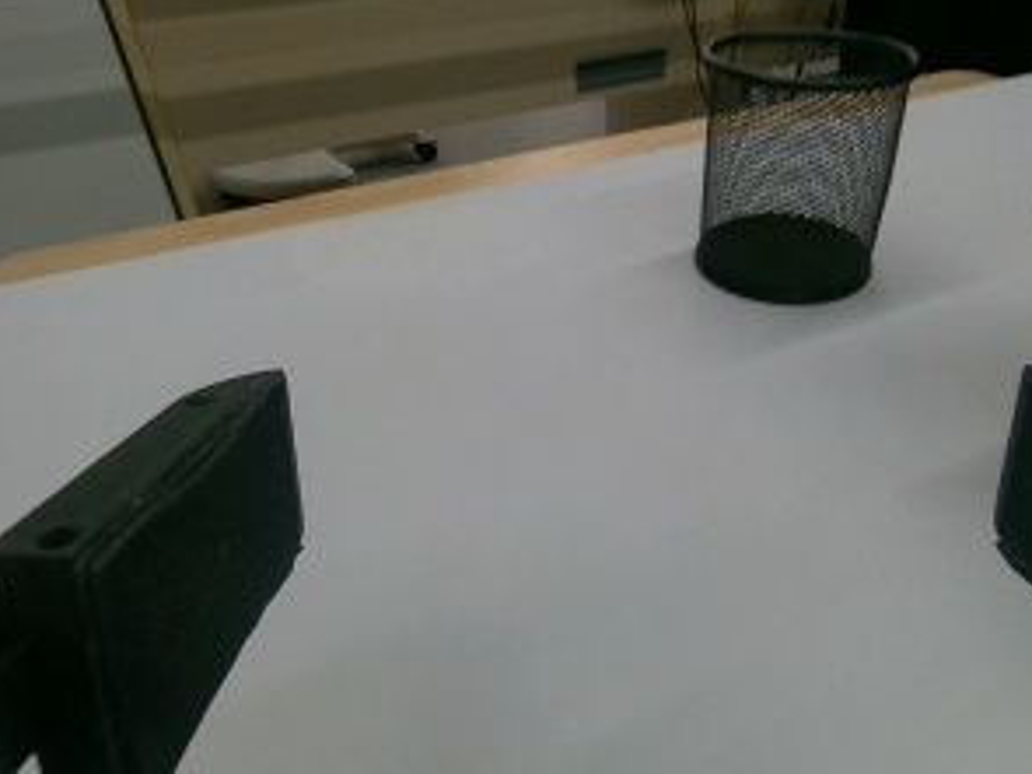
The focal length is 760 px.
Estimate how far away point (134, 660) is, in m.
0.062
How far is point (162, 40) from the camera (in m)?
1.239
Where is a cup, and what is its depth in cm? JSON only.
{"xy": [792, 159], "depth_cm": 30.3}
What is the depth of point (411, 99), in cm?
146.4
